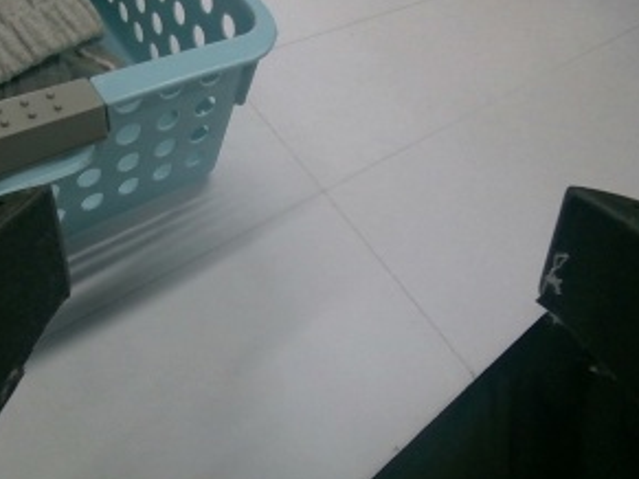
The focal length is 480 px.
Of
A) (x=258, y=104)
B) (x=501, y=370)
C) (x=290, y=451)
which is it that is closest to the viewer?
(x=290, y=451)

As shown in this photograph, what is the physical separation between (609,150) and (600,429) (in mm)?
178

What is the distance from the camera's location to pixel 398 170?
254 millimetres

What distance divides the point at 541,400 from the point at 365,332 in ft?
0.32

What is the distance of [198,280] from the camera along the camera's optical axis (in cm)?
18.7

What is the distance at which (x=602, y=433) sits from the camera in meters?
0.23

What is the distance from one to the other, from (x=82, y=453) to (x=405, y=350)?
0.420 feet

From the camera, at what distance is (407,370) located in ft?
0.65

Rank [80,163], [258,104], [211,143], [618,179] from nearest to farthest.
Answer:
1. [80,163]
2. [211,143]
3. [258,104]
4. [618,179]

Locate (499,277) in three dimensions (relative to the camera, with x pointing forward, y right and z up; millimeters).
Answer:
(240, 87, -19)

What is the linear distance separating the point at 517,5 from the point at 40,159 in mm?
380

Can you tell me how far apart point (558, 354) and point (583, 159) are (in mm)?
132

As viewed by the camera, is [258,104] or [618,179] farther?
[618,179]

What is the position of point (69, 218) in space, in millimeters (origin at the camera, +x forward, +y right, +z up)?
(167, -93, 8)

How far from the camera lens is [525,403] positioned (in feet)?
0.75

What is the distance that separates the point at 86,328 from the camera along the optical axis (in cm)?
16.4

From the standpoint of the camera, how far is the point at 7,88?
6.45 inches

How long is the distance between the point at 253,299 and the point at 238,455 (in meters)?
0.06

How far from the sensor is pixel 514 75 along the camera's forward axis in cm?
33.1

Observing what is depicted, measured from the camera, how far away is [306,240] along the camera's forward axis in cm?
21.4

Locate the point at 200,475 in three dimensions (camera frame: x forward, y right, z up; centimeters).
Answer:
(15.3, -3.9, -7.8)

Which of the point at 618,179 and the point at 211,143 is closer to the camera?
the point at 211,143

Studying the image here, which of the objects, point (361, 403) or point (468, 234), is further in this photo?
point (468, 234)
